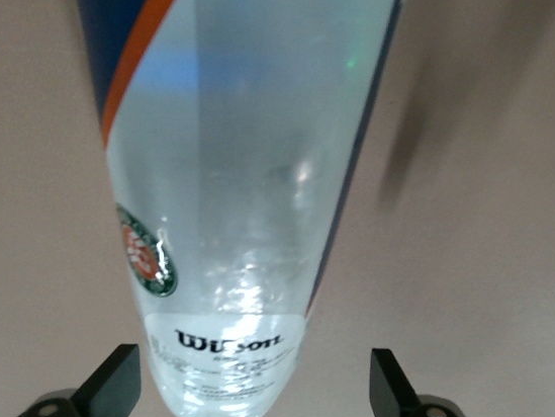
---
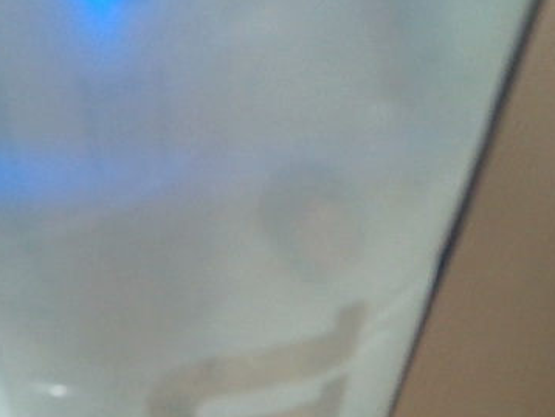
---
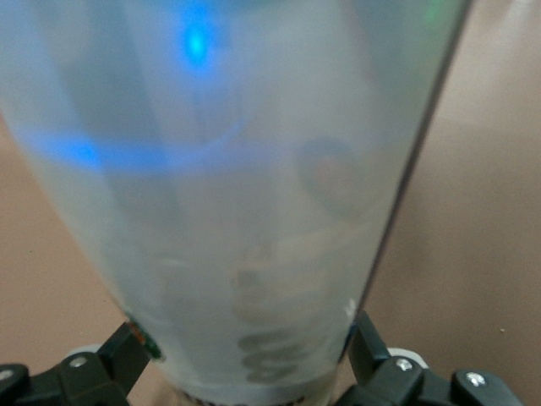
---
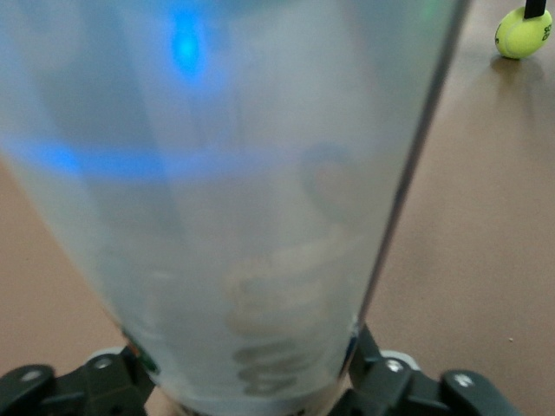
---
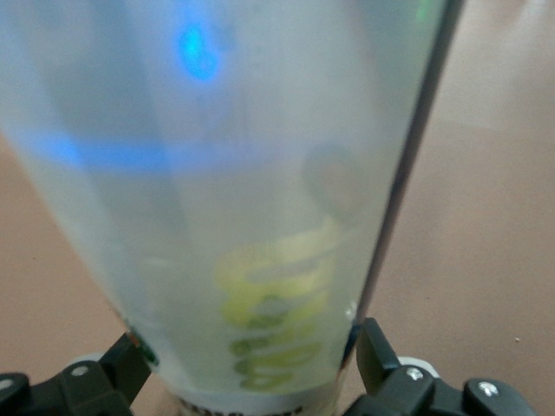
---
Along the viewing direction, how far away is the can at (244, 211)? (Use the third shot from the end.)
Around 0.122 meters
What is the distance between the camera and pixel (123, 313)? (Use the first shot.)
Around 0.246 meters
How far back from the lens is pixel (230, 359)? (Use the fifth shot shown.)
Around 0.127 meters
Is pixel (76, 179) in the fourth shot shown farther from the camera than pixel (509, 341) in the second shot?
No
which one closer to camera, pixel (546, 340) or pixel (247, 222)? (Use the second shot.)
Pixel (247, 222)
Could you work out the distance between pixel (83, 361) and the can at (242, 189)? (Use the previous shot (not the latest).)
Around 0.142 meters
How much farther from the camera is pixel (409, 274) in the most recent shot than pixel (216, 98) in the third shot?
0.110 meters
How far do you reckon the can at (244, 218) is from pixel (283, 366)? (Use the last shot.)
Around 0.085 meters
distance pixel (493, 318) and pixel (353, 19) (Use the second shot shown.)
Around 0.213 meters
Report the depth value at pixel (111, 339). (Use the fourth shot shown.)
Around 0.193 meters
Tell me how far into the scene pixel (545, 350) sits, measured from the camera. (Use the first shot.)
Around 0.263 meters
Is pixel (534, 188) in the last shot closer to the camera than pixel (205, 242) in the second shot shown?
No
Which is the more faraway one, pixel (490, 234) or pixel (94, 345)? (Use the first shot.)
Pixel (94, 345)
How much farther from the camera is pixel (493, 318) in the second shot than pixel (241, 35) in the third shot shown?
0.195 meters
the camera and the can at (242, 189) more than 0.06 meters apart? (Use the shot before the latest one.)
Yes
